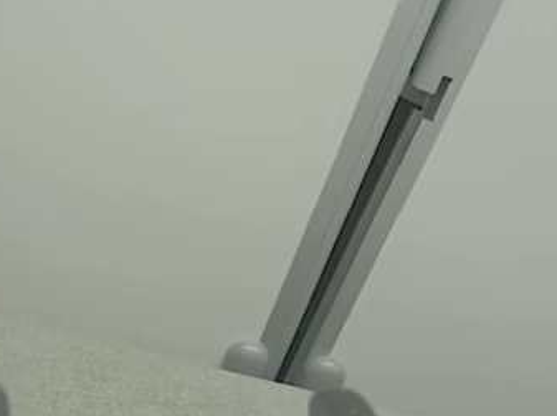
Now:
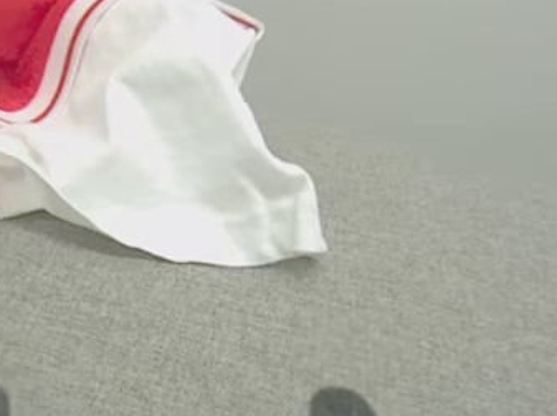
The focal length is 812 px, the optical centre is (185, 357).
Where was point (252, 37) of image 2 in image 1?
out of view
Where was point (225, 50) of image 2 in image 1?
out of view
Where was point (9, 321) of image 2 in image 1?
out of view
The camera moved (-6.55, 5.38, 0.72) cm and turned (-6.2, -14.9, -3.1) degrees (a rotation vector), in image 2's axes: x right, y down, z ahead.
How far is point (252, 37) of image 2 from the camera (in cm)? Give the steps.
Same point in image 1: out of view, so can't triangulate
Depth by eye ≈ 28.9 cm
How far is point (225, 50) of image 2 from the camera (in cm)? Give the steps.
Same point in image 1: out of view, so can't triangulate
Depth by eye ≈ 27.2 cm
